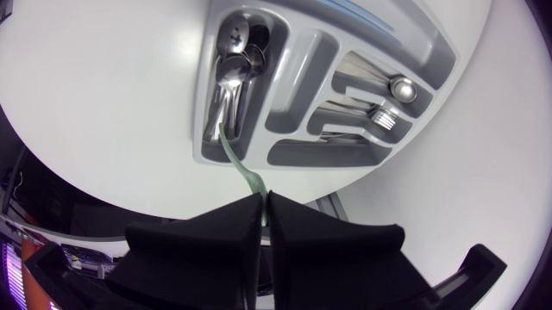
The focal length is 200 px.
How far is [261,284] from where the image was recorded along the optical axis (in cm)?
74.2

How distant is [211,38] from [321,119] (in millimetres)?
184

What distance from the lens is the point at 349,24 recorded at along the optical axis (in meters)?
0.177

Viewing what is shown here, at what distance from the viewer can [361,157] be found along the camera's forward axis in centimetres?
35.4

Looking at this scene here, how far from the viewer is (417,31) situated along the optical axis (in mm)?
195

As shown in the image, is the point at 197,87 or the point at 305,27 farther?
the point at 197,87

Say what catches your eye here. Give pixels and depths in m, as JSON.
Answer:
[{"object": "organizer", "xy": [297, 155], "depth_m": 0.298}, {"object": "spoons", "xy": [231, 82], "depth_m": 0.179}]

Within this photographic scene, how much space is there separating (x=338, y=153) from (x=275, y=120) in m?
0.158

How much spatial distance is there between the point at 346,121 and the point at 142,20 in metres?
0.300

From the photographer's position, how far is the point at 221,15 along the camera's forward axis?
4.90 inches

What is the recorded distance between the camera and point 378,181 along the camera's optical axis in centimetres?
64.8

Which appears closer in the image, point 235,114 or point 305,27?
point 305,27

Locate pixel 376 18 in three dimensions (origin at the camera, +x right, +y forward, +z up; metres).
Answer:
(0.133, 0.176, 0.156)

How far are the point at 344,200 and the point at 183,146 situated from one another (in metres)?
0.763

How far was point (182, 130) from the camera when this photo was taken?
0.242 m

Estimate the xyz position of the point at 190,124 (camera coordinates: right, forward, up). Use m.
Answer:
(-0.100, 0.238, 0.027)

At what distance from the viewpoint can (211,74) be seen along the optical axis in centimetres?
18.2
